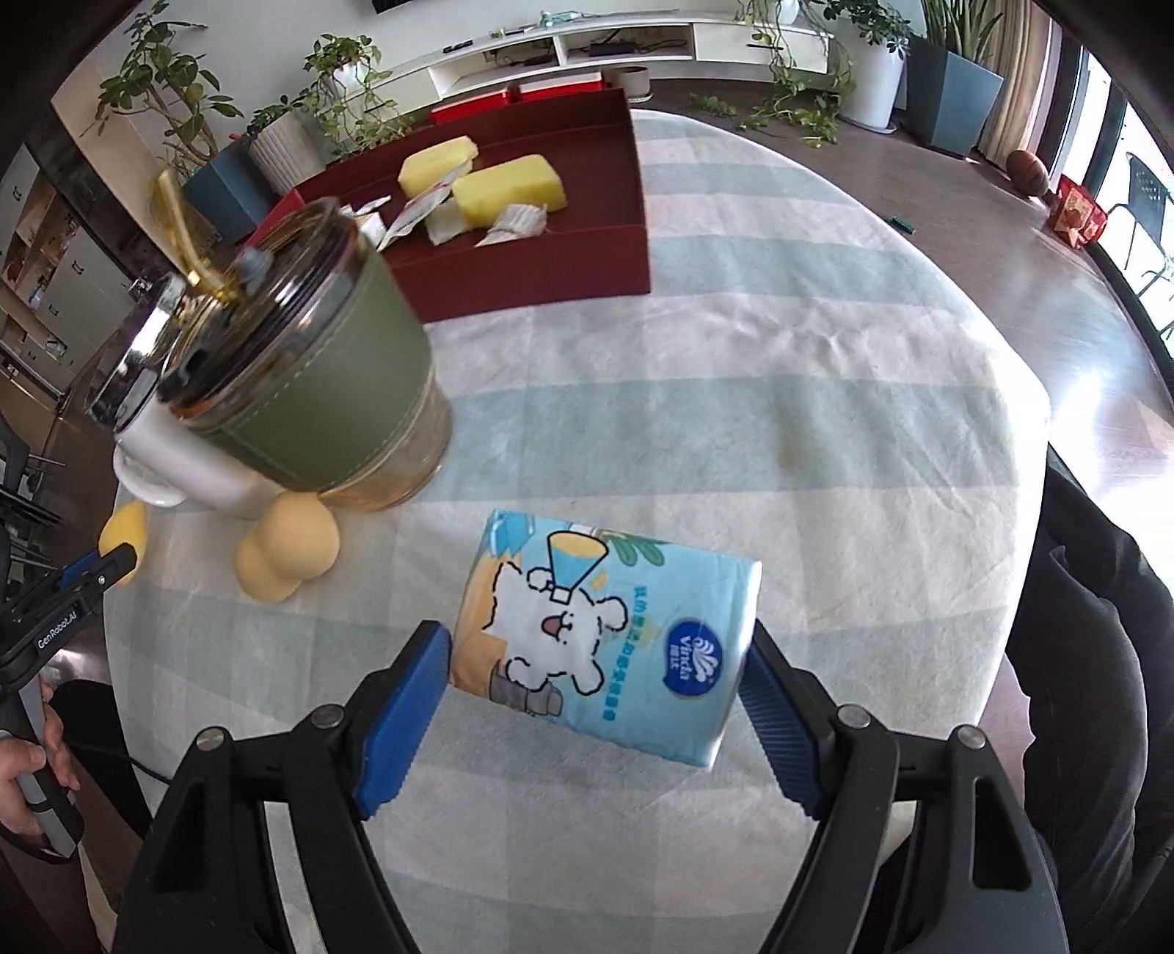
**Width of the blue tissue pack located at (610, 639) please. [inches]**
2.0

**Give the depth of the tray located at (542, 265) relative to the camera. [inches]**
7.3

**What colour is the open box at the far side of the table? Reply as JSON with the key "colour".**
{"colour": "dark red"}

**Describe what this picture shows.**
A gripper with blue pads is at a tissue pack on a table with a checked cloth, with a cup, a white mug, and an open box holding yellow blocks nearby, and potted plants in the room behind.

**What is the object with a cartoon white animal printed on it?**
A pack of Vinda tissues

